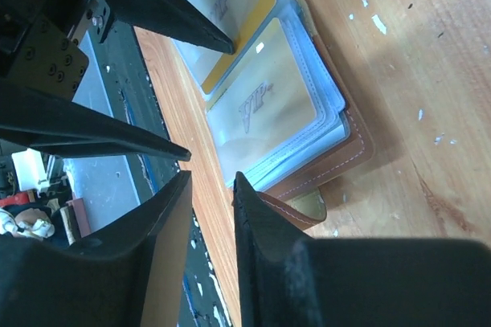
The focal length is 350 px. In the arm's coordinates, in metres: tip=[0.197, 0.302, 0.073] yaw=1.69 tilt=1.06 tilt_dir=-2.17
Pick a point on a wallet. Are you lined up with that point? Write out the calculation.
Wallet: at (292, 196)
Where the gripper would land if lowered vertically: (273, 160)
Offset right in the image ≈ 0.010 m
Offset up in the image ≈ -0.016 m
Image right, in the arm's axes = (cos(yaw), sin(yaw)) = (cos(1.69), sin(1.69)) = (-0.119, 0.993)
Image up, in the arm's axes = (-sin(yaw), cos(yaw)) = (-0.993, -0.119)
Move = offset right × image right + offset up × image up = 0.010 × (-0.119, 0.993) + (-0.016) × (-0.993, -0.119) = (0.015, 0.012) m
New position = tip + move = (0.197, 0.302) + (0.015, 0.012) = (0.212, 0.314) m
Length of the move = √(0.015² + 0.012²) = 0.019 m
Lined up (within 0.02 m)? 0.019 < 0.02, so yes
